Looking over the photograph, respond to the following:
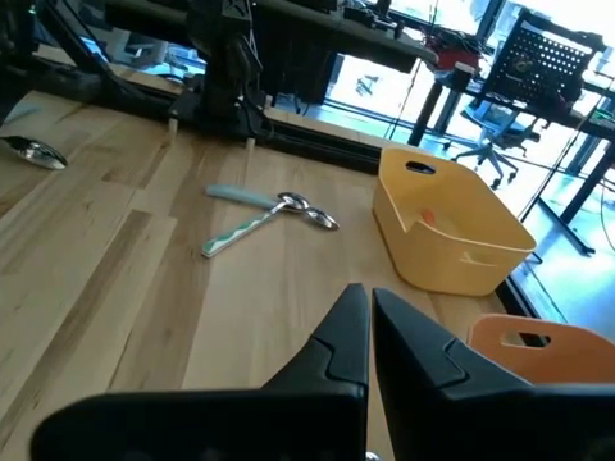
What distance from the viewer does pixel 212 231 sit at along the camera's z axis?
42.7 cm

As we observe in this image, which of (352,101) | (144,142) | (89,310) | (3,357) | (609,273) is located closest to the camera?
(3,357)

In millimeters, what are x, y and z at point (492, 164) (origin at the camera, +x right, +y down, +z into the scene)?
(1538, -548, 3330)

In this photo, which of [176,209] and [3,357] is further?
[176,209]

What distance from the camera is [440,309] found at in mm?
419

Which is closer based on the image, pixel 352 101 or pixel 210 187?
pixel 210 187

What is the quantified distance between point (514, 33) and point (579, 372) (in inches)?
82.14

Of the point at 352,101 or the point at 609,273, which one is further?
the point at 352,101

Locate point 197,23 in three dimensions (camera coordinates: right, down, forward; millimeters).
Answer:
(-135, -257, 524)

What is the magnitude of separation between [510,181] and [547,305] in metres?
1.559

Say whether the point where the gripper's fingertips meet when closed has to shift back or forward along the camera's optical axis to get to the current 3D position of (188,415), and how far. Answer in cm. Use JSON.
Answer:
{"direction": "back", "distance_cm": 7.3}

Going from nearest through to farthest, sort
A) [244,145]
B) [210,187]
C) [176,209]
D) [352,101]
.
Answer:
[176,209]
[210,187]
[244,145]
[352,101]

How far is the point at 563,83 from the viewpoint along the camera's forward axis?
2047 millimetres

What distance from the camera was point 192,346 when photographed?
0.309 metres

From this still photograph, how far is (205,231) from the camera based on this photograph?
1.393 ft

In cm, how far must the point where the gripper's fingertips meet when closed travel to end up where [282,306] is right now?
26.6

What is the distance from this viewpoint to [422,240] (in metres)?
0.403

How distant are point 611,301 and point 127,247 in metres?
2.733

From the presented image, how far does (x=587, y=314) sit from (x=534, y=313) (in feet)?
6.947

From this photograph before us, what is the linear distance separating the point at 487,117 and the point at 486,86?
1196 mm

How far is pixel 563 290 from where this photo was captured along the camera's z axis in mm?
2243

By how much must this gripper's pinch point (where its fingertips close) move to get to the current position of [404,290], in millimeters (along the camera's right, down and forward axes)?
(83, 44, 322)

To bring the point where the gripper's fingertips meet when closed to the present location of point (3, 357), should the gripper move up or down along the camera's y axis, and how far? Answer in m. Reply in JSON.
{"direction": "down", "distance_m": 0.060}

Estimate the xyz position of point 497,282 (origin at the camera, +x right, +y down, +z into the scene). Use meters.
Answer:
(0.206, 0.056, 0.434)

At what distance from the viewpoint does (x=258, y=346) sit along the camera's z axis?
324 mm

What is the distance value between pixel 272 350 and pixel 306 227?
186 mm

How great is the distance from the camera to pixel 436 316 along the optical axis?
0.408m
